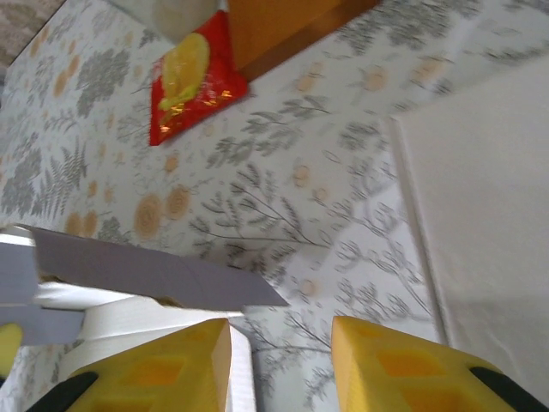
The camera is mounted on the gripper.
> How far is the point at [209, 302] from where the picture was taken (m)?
0.148
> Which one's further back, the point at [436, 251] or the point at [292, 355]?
point at [292, 355]
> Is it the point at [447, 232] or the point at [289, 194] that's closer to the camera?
point at [447, 232]
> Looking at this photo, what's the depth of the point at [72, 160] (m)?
0.413
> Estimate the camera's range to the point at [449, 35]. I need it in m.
0.169
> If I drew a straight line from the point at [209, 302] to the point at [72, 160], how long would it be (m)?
0.362
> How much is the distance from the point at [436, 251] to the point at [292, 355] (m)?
0.108
